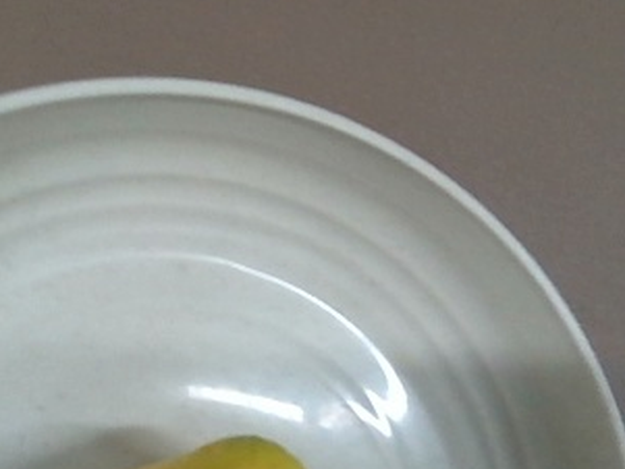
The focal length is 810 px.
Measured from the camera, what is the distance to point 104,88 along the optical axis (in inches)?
5.48

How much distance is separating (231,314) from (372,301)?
0.099ft

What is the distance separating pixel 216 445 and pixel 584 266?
11.0cm

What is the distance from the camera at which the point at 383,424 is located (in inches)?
6.76

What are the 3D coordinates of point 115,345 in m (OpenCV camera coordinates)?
(-0.038, 0.022, 0.154)

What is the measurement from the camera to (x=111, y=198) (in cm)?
15.1

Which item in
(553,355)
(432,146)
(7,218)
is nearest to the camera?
(7,218)

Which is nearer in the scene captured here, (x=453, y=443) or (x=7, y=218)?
(x=7, y=218)

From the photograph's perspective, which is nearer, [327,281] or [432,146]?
[327,281]

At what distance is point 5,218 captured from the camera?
141mm

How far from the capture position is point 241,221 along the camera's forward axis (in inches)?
6.36

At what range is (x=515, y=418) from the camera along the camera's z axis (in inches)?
6.81

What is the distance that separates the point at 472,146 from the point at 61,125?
0.099m

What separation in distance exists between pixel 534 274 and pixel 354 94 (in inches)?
2.27

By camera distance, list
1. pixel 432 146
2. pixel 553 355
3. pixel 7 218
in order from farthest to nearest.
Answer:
pixel 432 146 > pixel 553 355 > pixel 7 218

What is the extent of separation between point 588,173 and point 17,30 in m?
0.139

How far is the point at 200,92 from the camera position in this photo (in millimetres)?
146

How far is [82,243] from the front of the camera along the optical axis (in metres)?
0.150

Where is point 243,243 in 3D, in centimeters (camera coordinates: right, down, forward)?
(-1.4, 0.2, 16.3)

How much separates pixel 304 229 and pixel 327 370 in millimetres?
30

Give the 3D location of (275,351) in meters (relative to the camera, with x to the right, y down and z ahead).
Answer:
(-0.008, 0.024, 0.166)

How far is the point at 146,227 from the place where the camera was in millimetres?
156

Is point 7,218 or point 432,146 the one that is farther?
point 432,146
